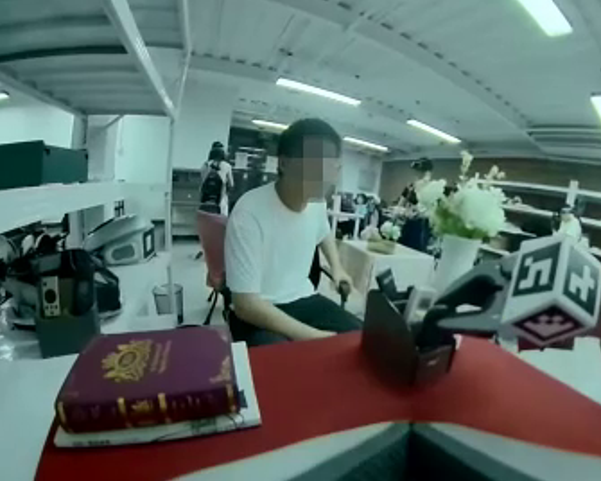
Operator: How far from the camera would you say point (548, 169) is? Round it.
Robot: 3.4 meters
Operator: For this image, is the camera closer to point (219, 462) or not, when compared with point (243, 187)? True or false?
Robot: true
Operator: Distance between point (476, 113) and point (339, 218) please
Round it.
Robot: 3.0 meters
